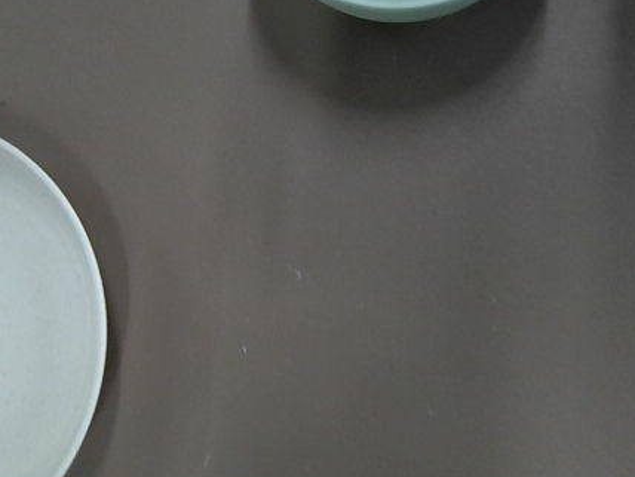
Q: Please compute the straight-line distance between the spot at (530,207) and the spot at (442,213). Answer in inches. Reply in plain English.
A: A straight line from the spot at (530,207) to the spot at (442,213) would be 1.5 inches long.
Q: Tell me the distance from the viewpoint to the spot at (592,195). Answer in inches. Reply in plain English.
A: In camera coordinates, the spot at (592,195) has a depth of 11.6 inches.
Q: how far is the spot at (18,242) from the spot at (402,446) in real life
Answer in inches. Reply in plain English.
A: Taking depth into account, the spot at (402,446) and the spot at (18,242) are 8.0 inches apart.
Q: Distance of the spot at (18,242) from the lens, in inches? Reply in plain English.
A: The z-distance from the camera to the spot at (18,242) is 13.0 inches.
